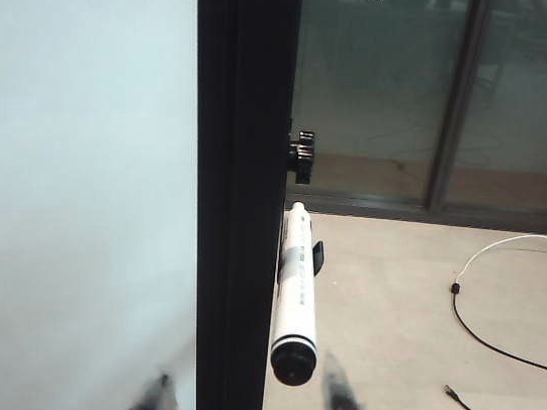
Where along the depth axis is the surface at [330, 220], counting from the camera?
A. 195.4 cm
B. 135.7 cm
A
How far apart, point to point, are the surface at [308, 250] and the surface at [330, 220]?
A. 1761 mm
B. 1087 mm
A
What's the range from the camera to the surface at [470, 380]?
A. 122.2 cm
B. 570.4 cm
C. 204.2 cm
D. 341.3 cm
A
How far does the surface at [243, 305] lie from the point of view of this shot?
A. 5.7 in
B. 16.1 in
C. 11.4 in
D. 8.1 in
D
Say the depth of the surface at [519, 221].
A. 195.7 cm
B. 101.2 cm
A
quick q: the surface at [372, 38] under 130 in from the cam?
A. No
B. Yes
B
